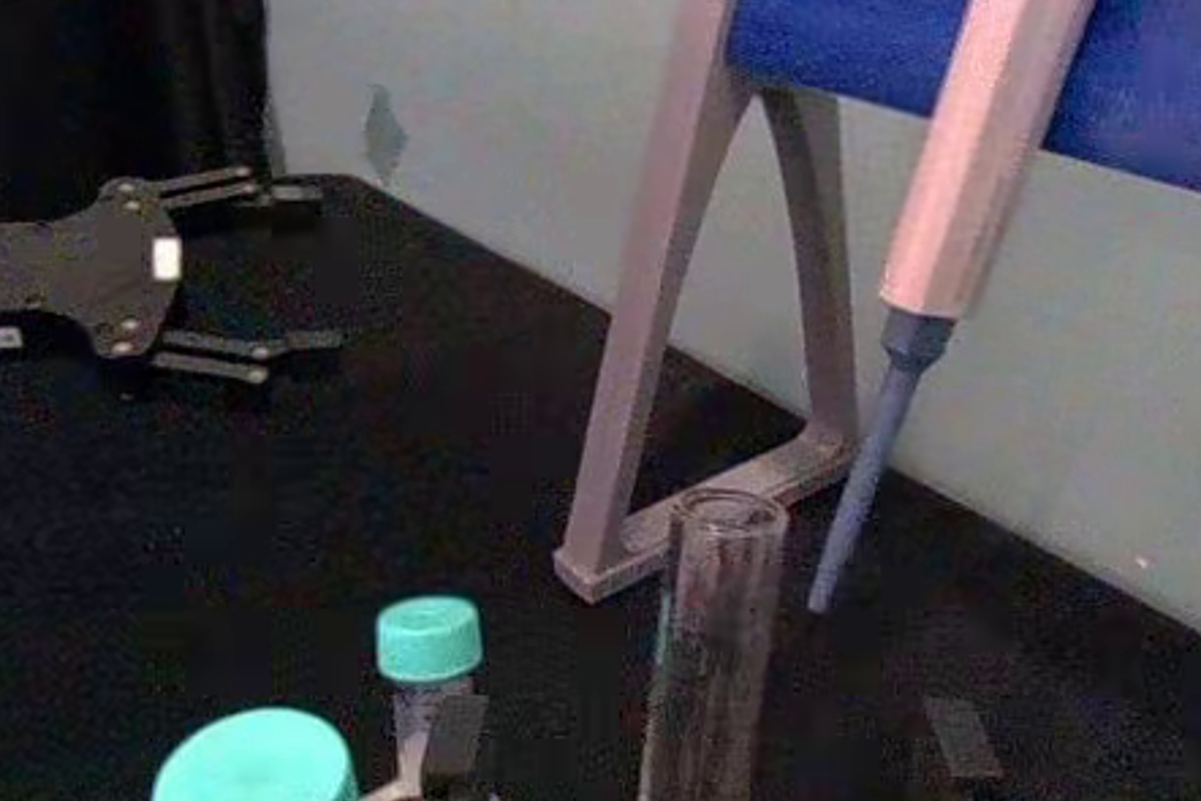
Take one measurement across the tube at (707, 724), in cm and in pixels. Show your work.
Actual span ~ 1.7 cm
Edges: (648, 716), (755, 732)
Span in the image = sqrt((755 - 648)**2 + (732 - 716)**2) = 108 px
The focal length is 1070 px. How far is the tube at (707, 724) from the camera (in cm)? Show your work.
Depth = focal length * actual span / span in the image = 1070 * 1.7 / 108 = 16.8 cm
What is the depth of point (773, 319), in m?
0.553
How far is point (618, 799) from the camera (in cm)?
33.8
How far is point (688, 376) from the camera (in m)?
0.580
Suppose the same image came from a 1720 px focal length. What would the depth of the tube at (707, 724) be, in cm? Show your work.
Depth = focal length * actual span / span in the image = 1720 * 1.7 / 108 = 27.1 cm
